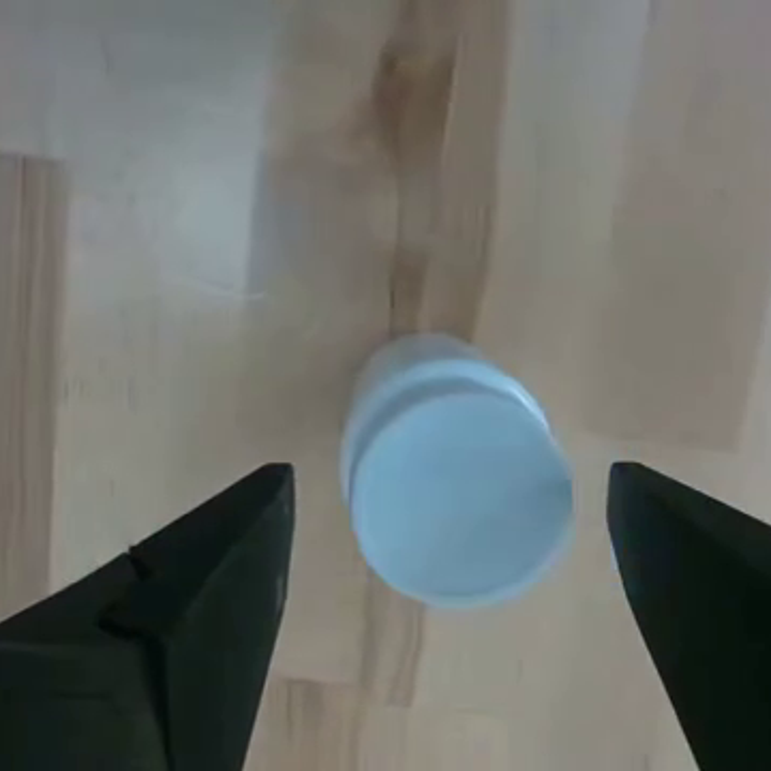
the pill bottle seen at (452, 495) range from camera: 0.11 m.
